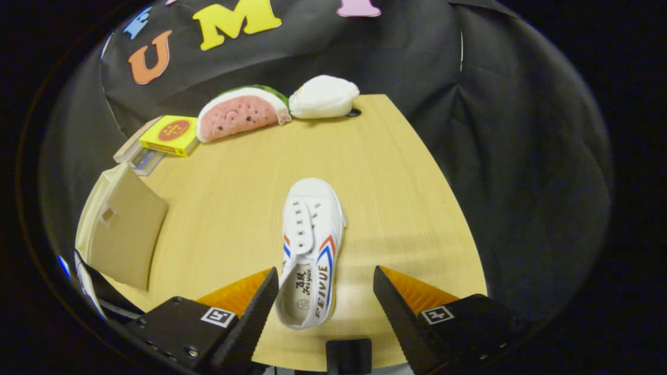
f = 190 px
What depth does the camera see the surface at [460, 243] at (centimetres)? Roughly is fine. about 21 centimetres
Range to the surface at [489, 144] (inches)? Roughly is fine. about 19 inches
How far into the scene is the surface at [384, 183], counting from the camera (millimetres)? about 318 millimetres
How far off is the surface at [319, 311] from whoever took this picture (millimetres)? about 152 millimetres
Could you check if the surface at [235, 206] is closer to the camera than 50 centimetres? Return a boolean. true
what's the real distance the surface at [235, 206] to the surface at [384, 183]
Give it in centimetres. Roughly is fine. about 27 centimetres
